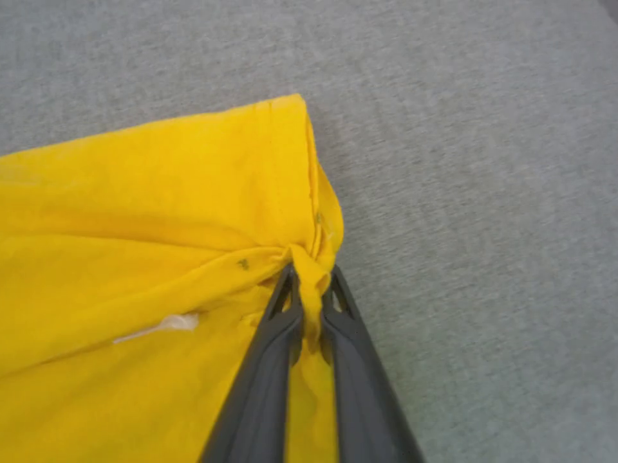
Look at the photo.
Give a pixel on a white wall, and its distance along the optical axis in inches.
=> There isn't a white wall in this view.
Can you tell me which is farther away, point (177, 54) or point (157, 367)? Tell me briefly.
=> Measured from the camera, the farther of point (177, 54) and point (157, 367) is point (177, 54).
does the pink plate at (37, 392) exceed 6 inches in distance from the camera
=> There isn't a pink plate in this view.
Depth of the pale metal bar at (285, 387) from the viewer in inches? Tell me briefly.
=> I can't see the pale metal bar here.
